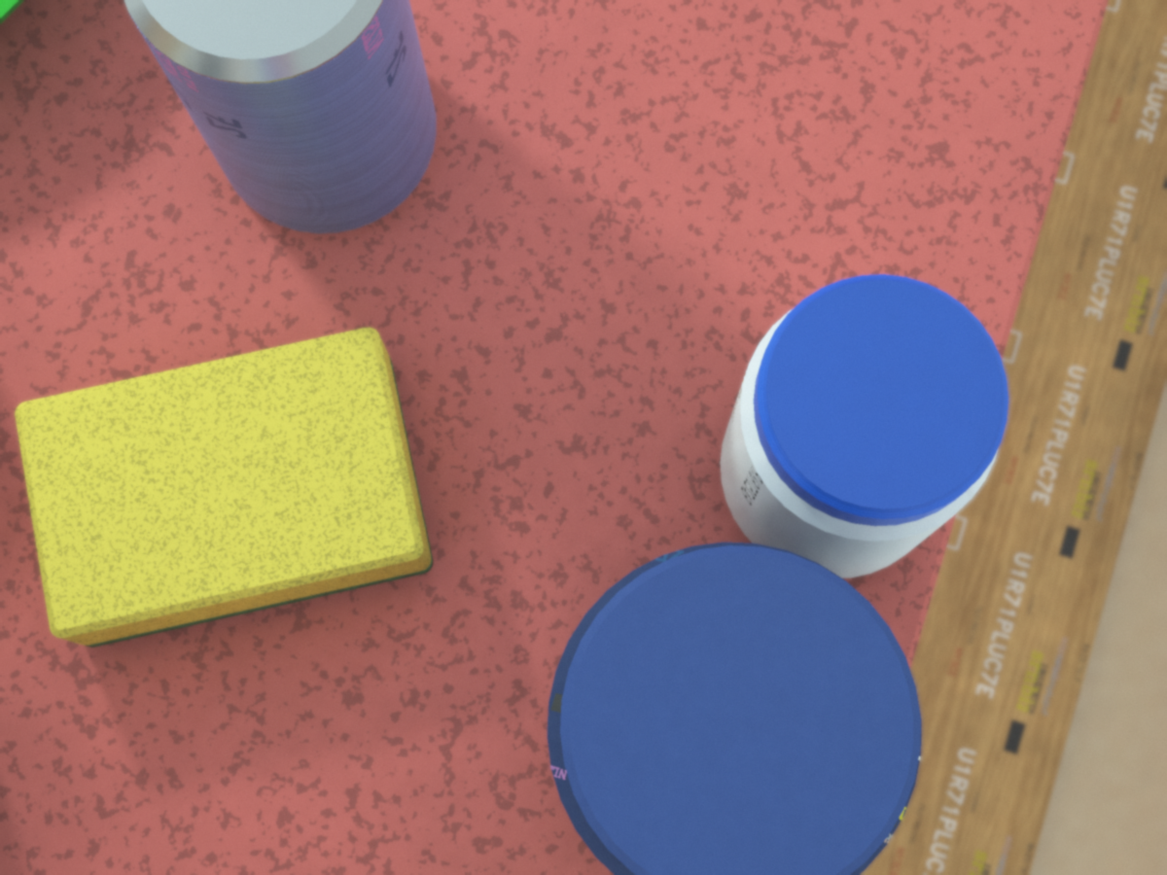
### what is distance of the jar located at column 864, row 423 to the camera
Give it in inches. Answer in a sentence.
Seen from the camera, the jar located at column 864, row 423 lies at a depth of 16.5 inches.

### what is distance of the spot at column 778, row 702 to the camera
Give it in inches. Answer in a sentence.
Seen from the camera, the spot at column 778, row 702 lies at a depth of 15.3 inches.

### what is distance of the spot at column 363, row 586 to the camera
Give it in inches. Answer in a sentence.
Seen from the camera, the spot at column 363, row 586 lies at a depth of 20.1 inches.

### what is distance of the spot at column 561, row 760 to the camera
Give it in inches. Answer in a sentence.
Seen from the camera, the spot at column 561, row 760 lies at a depth of 15.9 inches.

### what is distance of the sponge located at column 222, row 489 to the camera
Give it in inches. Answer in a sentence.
Seen from the camera, the sponge located at column 222, row 489 lies at a depth of 19.1 inches.

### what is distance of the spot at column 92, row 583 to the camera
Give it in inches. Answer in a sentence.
Seen from the camera, the spot at column 92, row 583 lies at a depth of 18.9 inches.

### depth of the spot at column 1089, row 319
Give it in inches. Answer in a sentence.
From the viewpoint of this photo, the spot at column 1089, row 319 is 56.3 inches away.

